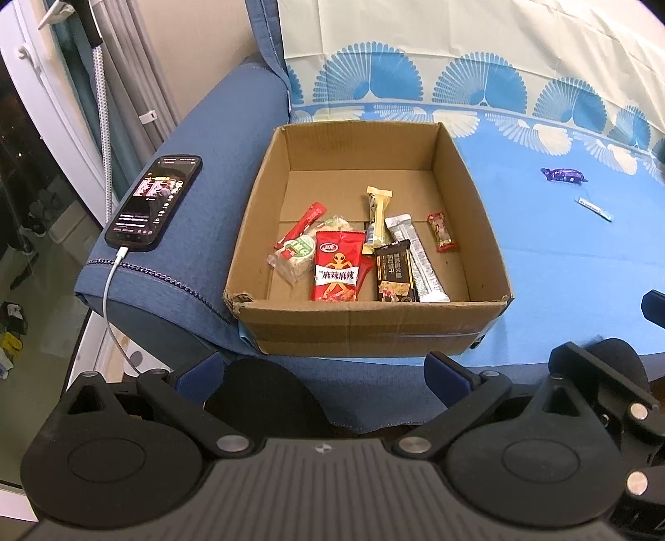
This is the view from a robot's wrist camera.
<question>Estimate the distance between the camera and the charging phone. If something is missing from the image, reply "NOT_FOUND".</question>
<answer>32.2 cm.</answer>
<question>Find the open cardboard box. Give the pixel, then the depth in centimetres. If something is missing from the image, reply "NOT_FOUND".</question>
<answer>(366, 320), 29.0 cm</answer>
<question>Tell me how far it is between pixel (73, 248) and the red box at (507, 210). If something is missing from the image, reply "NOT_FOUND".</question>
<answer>NOT_FOUND</answer>
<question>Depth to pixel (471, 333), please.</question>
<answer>31.0 cm.</answer>
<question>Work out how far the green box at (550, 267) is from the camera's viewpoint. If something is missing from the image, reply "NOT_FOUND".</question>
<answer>NOT_FOUND</answer>
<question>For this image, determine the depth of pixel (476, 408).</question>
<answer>7.3 cm.</answer>
